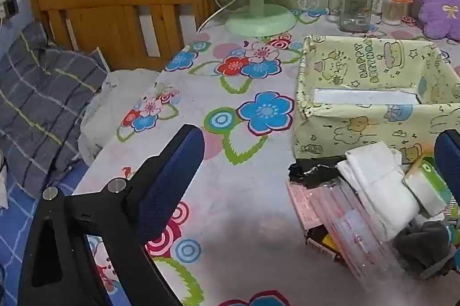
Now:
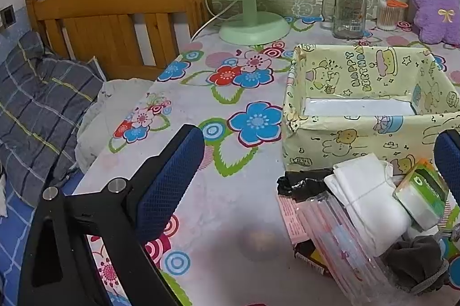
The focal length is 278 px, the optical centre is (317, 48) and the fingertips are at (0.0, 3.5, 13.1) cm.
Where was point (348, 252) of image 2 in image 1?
[360, 236]
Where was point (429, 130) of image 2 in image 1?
[436, 120]
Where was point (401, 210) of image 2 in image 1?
[410, 196]
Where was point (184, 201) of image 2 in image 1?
[193, 193]
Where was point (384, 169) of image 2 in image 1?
[393, 156]
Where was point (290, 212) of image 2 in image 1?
[301, 198]
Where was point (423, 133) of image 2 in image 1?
[430, 122]
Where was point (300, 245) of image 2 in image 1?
[312, 231]
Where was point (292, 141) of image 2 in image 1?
[304, 128]
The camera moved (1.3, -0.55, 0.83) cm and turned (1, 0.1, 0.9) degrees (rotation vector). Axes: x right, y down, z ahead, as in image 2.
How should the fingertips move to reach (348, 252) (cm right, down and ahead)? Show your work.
Same point in image 1: (360, 236)
Lens distortion: too large to triangulate
Estimated depth ≈ 17.4 cm
Right of the camera ≈ 2.4 cm
Down from the camera ≈ 16.1 cm
Offset = (right, down, depth) − fingertips = (2.4, 16.1, 17.4) − (0.0, 3.5, 13.1) = (2.4, 12.6, 4.3) cm
Would the fingertips close on that exact spot? no
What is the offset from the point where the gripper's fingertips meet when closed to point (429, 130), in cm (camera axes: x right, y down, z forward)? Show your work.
Same point in image 1: (436, 120)
Lens distortion: too large to triangulate
Estimated depth ≈ 26.1 cm
Right of the camera ≈ 11.5 cm
Down from the camera ≈ 8.6 cm
Offset = (right, down, depth) − fingertips = (11.5, 8.6, 26.1) − (0.0, 3.5, 13.1) = (11.5, 5.1, 13.0) cm
Would the fingertips close on that exact spot? no
